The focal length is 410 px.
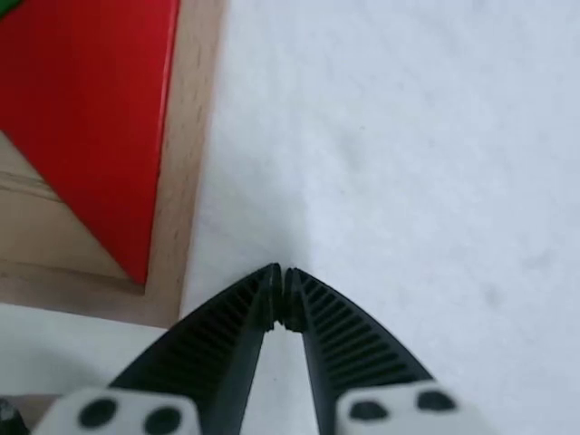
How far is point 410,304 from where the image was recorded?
5.30 inches

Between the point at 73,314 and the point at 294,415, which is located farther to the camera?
the point at 294,415

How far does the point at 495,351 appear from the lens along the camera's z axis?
14.3 centimetres

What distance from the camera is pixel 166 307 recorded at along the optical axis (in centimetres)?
12.4

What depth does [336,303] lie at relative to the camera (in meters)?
0.11

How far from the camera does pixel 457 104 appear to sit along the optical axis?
0.361 ft

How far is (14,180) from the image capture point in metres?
0.11

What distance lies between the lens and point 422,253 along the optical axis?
0.13m

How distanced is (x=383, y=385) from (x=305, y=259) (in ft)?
0.17

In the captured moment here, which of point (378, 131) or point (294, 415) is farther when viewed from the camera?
point (294, 415)

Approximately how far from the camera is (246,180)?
0.12 metres

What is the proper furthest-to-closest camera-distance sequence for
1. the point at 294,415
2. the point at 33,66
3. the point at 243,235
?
the point at 294,415
the point at 243,235
the point at 33,66

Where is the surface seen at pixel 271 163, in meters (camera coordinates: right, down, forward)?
(-0.004, -0.013, 0.115)

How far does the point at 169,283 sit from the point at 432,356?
0.304 feet

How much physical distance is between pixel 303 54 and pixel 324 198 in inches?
1.55

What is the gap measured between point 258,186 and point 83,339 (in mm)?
78

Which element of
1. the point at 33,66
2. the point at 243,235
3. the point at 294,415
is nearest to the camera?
the point at 33,66

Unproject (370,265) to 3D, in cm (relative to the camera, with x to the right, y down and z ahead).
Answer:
(2.7, 1.7, 12.8)

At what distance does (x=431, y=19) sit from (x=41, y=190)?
0.11 meters

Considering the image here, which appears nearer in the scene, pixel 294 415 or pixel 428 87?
pixel 428 87

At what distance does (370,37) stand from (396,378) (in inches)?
3.13

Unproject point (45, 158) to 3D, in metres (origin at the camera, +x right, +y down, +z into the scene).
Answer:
(-0.062, -0.014, 0.108)

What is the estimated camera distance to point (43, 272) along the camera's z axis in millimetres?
120
